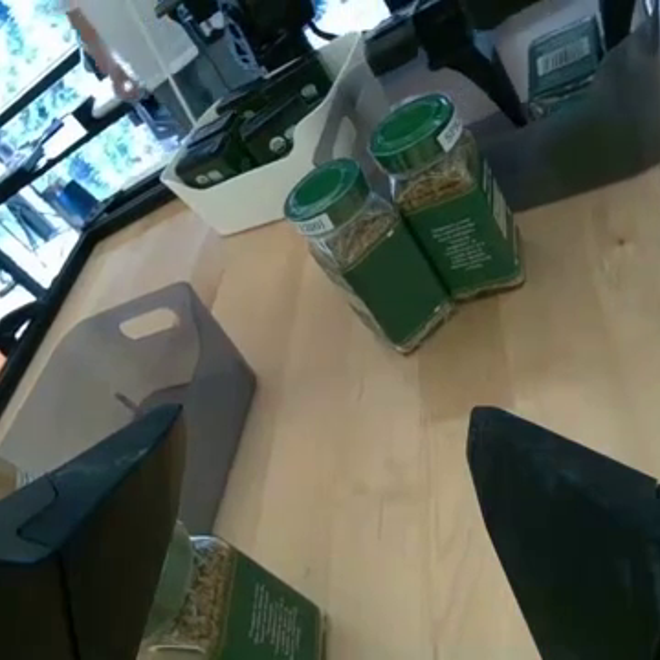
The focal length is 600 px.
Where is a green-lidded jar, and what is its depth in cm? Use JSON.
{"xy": [363, 248], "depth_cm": 29.6}
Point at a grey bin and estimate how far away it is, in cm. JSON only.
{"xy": [116, 373], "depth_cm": 45.6}
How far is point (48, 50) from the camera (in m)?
2.92
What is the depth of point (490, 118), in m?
0.44
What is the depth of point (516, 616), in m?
0.22
